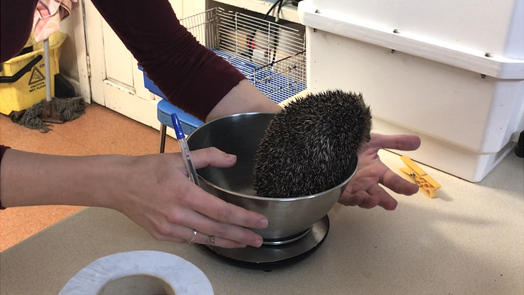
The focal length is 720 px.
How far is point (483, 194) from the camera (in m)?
1.07
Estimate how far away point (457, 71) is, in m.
1.01
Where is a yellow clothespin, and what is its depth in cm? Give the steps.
Location: (420, 177)
Edge pixels: (400, 157), (436, 197)
Apparent size = √((436 - 400)² + (197 - 157)²) = 54 px
Actual size ≈ 8.0 cm
Distance = focal length · actual size / apparent size = 720 · 8.0 / 54 = 106.7 cm
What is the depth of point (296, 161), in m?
0.87
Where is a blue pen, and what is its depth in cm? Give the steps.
Location: (184, 149)
Edge pixels: (173, 113), (196, 184)
Apparent size = √((196 - 173)² + (184 - 113)²) = 75 px
Actual size ≈ 8.5 cm
Distance = focal length · actual size / apparent size = 720 · 8.5 / 75 = 81.6 cm
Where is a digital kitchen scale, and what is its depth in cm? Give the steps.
Location: (275, 249)
Edge pixels: (212, 253), (327, 235)
Apparent size = √((327 - 212)² + (253 - 235)²) = 116 px
Actual size ≈ 14.5 cm
Distance = focal length · actual size / apparent size = 720 · 14.5 / 116 = 90.0 cm
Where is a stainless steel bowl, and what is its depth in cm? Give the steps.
Location: (242, 177)
Edge pixels: (200, 126), (311, 224)
Apparent size = √((311 - 200)² + (224 - 126)²) = 148 px
Actual size ≈ 19.1 cm
Distance = focal length · actual size / apparent size = 720 · 19.1 / 148 = 92.9 cm
